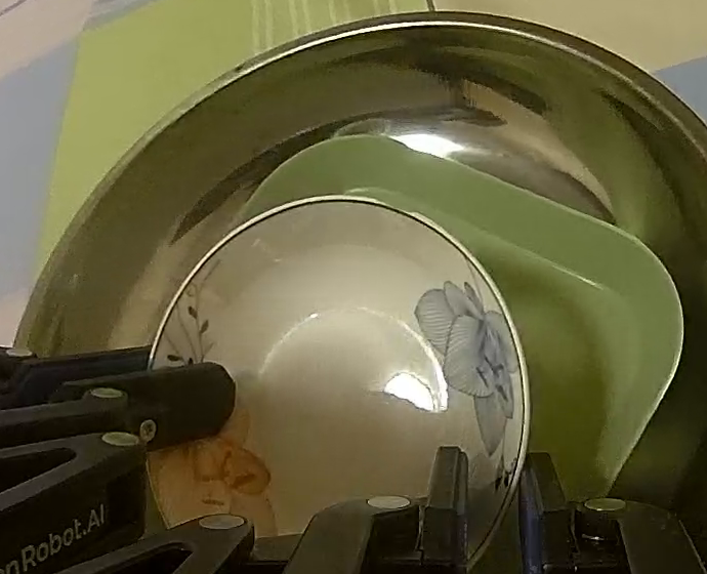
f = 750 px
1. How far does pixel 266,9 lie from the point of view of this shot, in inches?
Estimated at 12.4 inches.
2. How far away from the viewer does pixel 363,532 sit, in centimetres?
That's 9.0 centimetres.
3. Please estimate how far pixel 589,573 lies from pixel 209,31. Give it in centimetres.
Looks like 29.5 centimetres.
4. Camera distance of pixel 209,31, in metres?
Close to 0.324 metres.
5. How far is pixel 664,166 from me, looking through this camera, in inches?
Its depth is about 6.9 inches.
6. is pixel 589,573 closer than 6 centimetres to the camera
no
